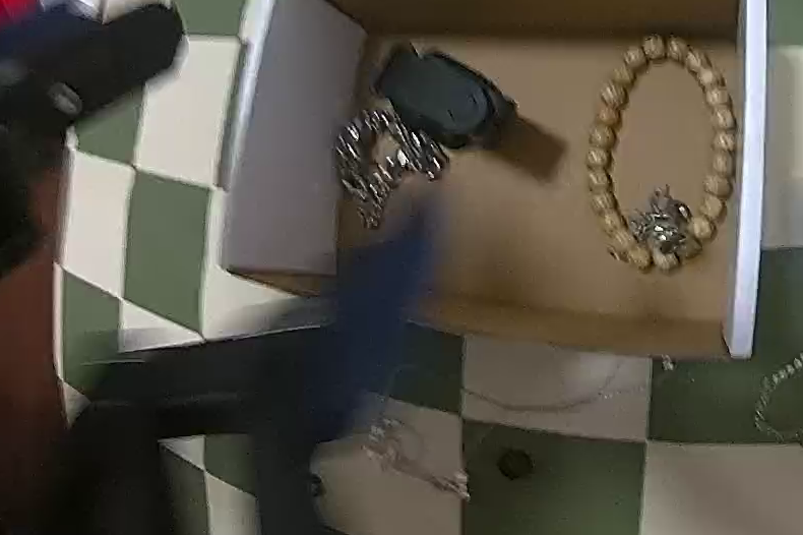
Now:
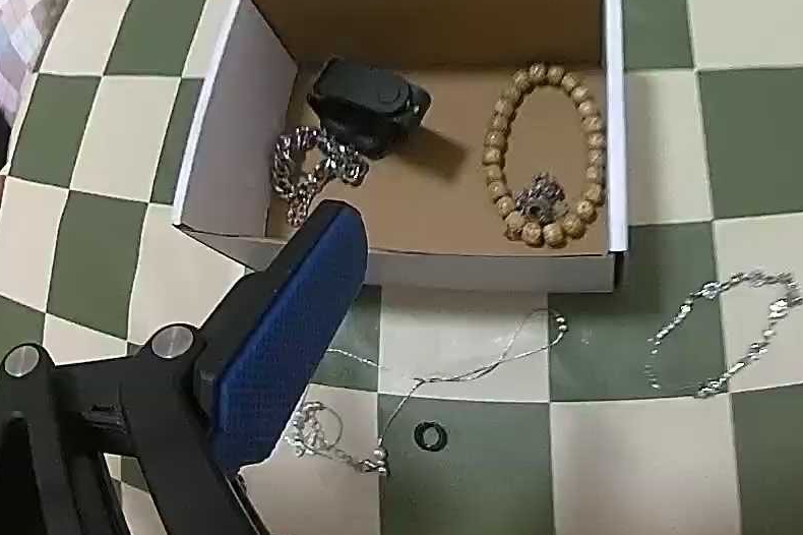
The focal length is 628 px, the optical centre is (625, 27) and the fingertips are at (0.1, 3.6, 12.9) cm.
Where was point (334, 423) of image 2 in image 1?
[415, 441]
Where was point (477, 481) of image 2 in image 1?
[562, 510]
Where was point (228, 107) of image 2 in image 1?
[278, 103]
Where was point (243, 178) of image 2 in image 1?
[303, 183]
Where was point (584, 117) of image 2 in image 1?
[713, 108]
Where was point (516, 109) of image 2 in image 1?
[628, 94]
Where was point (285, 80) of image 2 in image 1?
[349, 51]
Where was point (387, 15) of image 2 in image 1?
out of view
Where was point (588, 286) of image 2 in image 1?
[700, 354]
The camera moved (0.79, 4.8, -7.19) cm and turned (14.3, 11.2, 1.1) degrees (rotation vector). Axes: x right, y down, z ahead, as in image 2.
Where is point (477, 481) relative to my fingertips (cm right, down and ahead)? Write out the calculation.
Match in image 1: (562, 510)
Lens distortion: too large to triangulate
Depth ≈ 20.7 cm
Right of the camera ≈ -6.2 cm
Down from the camera ≈ 19.0 cm
From the fingertips = (right, down, depth) − fingertips = (-6.2, 19.0, 20.7) − (0.1, 3.6, 12.9) = (-6.3, 15.4, 7.8) cm
If I closed now, would that point be between the fingertips? no
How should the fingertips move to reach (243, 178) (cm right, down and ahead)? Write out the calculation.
Match in image 1: (303, 183)
Lens distortion: large, but it has little effect on this depth
Corrected for the turn = (303, 183) rotated by (-14.3, -11.2, -1.1) degrees = (83, 413)
Shift in y = 413 − 178 = 235 px
Pixels from centre = 413 − 27 = 386 px
Depth = (focal length × move down − pixels from centre × move ahead) / shift = (628 × 4.8 − 386 × (-7.19)) / 235 = (3014.4 − (-2775.34)) / 235 = 5789.74 / 235 = 24.6 cm
Right of the camera ≈ -17.7 cm
Down from the camera ≈ 7.0 cm
From the fingertips = (right, down, depth) − fingertips = (-17.7, 7.0, 24.6) − (0.1, 3.6, 12.9) = (-17.8, 3.4, 11.7) cm
If I closed now, would that point be between the fingertips? no
